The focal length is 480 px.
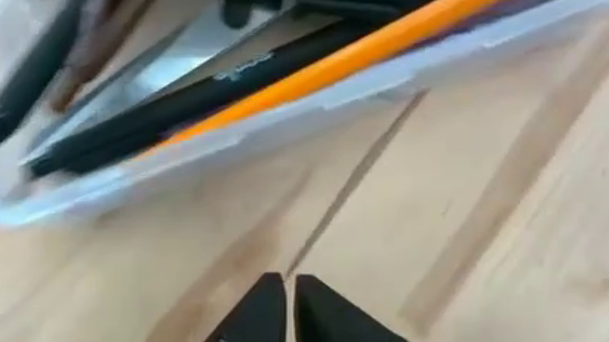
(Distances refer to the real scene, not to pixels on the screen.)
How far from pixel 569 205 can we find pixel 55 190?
16.8 cm

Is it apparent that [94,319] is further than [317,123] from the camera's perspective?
No

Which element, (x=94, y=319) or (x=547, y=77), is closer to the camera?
(x=94, y=319)

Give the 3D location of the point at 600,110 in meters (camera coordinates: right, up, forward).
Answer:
(0.101, 0.020, 0.180)

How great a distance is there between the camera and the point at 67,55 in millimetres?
140

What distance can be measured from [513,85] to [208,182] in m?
0.111

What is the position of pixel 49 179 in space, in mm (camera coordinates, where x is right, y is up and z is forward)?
(-83, -3, 146)

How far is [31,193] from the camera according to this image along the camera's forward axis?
0.146 metres

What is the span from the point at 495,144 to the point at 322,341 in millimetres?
120

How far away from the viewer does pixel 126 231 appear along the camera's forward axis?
15.1cm

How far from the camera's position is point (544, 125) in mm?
176

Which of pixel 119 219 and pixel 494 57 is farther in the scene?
pixel 494 57

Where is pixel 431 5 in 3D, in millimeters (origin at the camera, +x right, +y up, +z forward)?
(34, 45, 139)

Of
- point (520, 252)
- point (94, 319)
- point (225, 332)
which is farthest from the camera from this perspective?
point (520, 252)

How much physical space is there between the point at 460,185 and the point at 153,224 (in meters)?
0.103

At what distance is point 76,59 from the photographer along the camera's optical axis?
0.141 m

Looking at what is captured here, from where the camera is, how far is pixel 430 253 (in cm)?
16.0

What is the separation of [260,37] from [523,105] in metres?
0.094

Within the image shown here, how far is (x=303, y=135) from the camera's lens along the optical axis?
0.165 metres

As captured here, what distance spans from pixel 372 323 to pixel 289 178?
0.086 meters

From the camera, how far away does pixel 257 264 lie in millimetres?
153

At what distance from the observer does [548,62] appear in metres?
0.182

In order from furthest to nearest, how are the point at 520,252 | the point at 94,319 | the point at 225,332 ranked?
the point at 520,252, the point at 94,319, the point at 225,332
